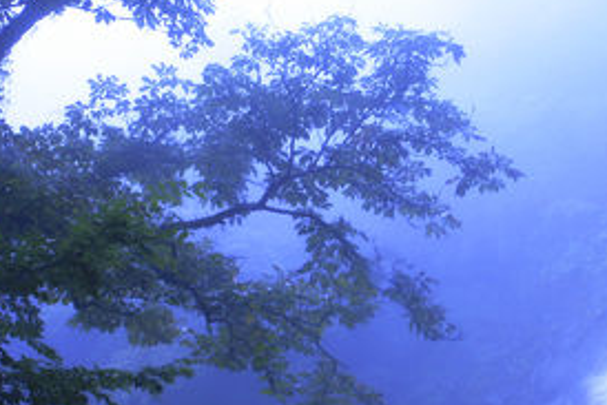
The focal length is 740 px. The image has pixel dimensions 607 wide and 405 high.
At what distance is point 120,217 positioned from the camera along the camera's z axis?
156 inches

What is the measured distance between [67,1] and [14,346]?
613 inches

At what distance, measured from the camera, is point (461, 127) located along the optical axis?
1132cm

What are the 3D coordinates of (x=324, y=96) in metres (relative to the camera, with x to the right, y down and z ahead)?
(0.33, -1.52, 10.63)

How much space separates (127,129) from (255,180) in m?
2.02

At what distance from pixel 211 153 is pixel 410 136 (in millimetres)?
2888

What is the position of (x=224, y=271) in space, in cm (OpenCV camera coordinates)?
(-98, 89, 976)

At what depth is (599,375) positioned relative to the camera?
22241 millimetres

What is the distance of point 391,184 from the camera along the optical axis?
11.2 metres

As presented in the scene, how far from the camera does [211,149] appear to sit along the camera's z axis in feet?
34.8

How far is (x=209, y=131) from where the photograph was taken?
430 inches

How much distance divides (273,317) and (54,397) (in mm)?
5664

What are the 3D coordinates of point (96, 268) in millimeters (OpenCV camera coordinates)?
(-1090, 356, 4133)

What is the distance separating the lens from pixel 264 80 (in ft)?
36.3

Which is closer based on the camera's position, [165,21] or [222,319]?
[222,319]

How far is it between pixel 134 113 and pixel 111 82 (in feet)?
1.80

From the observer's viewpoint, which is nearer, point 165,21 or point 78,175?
point 78,175

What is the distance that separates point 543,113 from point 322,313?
30005 millimetres

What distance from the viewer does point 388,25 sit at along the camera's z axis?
11404 millimetres

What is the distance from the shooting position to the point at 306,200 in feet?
35.7
